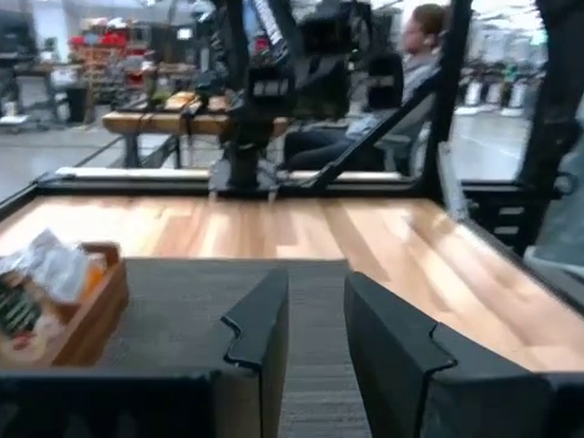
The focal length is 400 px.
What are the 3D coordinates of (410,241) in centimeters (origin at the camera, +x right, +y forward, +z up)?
(17.3, 57.5, -3.3)

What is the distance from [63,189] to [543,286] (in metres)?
0.755

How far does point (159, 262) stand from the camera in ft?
1.600

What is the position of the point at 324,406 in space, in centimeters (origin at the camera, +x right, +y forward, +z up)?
(2.4, 29.0, -14.0)

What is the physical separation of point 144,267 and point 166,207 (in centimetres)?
20.5

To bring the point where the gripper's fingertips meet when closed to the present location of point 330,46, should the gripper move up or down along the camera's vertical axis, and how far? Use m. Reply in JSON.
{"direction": "up", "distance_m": 0.227}

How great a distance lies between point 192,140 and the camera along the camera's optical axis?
65.20 inches

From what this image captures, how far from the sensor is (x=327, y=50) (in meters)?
0.477

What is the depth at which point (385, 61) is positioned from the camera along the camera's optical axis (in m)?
0.453

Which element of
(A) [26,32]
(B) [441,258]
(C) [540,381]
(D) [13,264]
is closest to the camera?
(C) [540,381]

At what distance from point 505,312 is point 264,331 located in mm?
427

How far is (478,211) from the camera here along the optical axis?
77.9 cm

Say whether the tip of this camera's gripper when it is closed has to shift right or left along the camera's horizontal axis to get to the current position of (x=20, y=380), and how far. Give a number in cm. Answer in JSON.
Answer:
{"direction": "left", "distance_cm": 3.3}

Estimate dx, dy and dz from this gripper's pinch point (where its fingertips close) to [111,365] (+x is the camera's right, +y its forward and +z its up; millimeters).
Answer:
(-158, 210, -100)

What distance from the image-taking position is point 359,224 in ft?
2.054

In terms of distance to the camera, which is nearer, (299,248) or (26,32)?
(299,248)

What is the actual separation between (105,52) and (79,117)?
80.1 centimetres

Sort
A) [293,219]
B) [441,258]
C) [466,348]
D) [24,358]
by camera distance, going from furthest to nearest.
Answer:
1. [293,219]
2. [441,258]
3. [24,358]
4. [466,348]

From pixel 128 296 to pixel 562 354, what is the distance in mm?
421

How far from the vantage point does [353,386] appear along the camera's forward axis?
1.020 feet

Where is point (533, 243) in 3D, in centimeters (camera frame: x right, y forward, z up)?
(50.5, 82.2, -5.2)

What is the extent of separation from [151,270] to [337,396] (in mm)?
273

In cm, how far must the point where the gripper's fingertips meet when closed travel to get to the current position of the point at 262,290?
2.7

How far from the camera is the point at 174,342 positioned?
0.351 meters

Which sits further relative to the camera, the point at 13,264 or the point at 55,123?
the point at 55,123

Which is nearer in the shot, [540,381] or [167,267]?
[540,381]

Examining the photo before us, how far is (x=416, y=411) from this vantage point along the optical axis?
62mm
